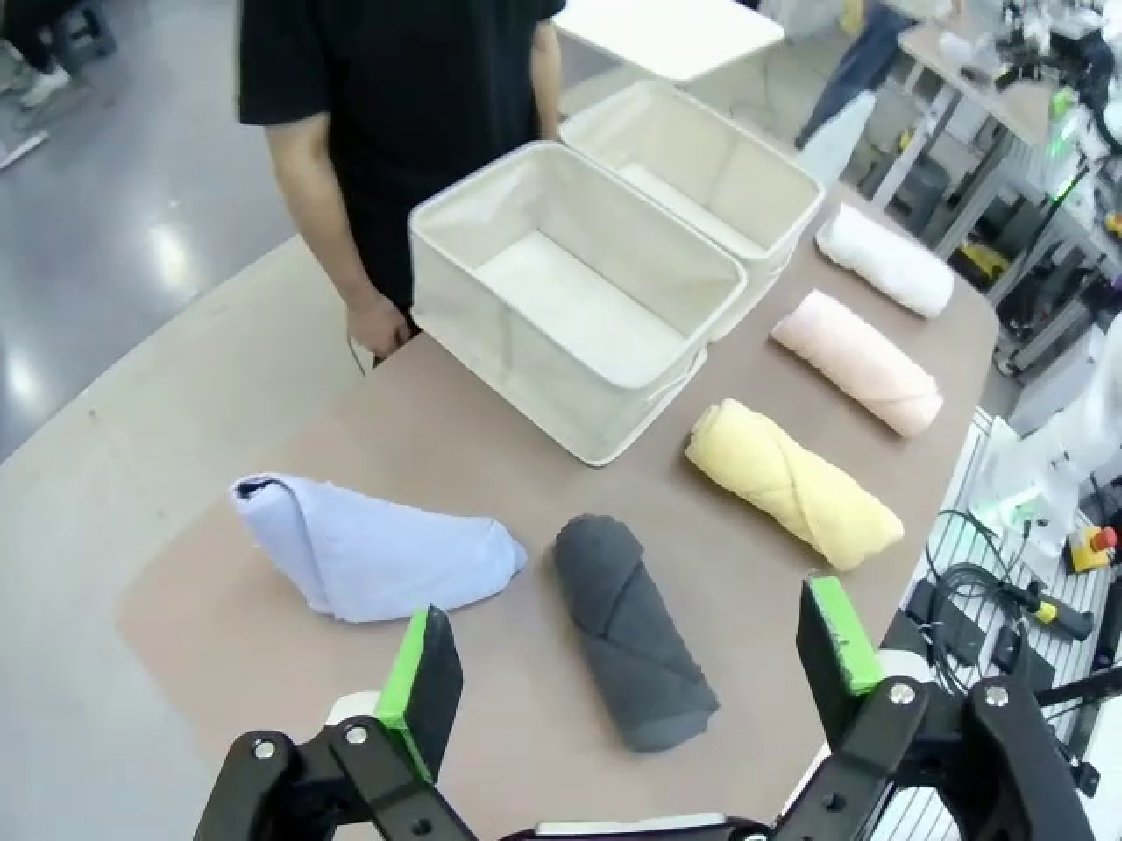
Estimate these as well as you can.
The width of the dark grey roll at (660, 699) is 7.9cm.
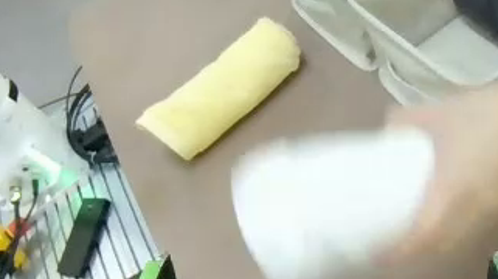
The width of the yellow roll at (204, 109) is 8.2cm.
